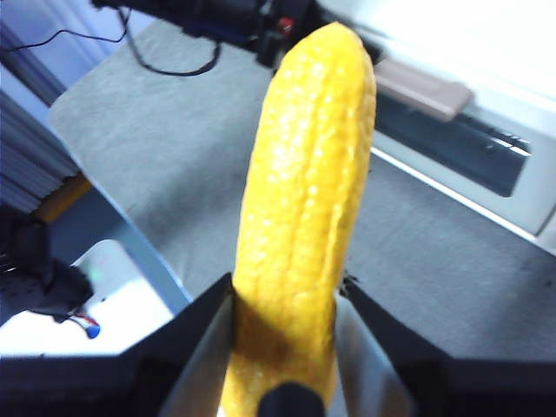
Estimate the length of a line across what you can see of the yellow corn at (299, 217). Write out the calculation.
Physical span ≈ 10.0 cm
Edge pixels: (273, 389), (329, 24)
Span in pixels = √((329 − 273)² + (389 − 24)²) = 369 px
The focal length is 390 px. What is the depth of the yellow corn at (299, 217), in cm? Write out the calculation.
Distance from the camera = focal length × physical span ÷ span in pixels = 390 × 10.0 ÷ 369 = 10.6 cm
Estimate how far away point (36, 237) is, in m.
0.399
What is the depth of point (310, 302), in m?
0.105
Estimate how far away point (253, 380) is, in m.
0.082
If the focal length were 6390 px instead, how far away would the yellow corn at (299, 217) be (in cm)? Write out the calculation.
Distance from the camera = focal length × physical span ÷ span in pixels = 6390 × 10.0 ÷ 369 = 173.2 cm
